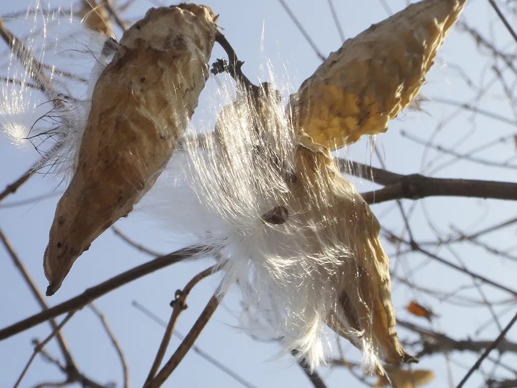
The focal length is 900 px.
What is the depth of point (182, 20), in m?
0.264
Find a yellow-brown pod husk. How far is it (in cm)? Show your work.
Location: (131, 126)
Opposite edges: (48, 294), (193, 4)
Size in the image = √((193 - 48)² + (294 - 4)²) = 324 px
True size ≈ 8.9 cm
Depth = focal length × true size / size in the image = 900 × 8.9 / 324 = 24.7 cm
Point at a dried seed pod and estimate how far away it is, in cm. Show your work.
Location: (356, 252)
Opposite edges: (305, 138), (388, 361)
Size in the image = √((388 - 305)² + (361 - 138)²) = 238 px
True size ≈ 7.2 cm
Depth = focal length × true size / size in the image = 900 × 7.2 / 238 = 27.2 cm
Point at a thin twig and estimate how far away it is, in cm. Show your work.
Location: (232, 64)
Opposite edges: (215, 33), (249, 91)
Size in the image = √((249 - 215)² + (91 - 33)²) = 67 px
True size ≈ 2.1 cm
Depth = focal length × true size / size in the image = 900 × 2.1 / 67 = 28.2 cm
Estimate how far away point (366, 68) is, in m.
0.275
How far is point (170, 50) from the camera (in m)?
0.255
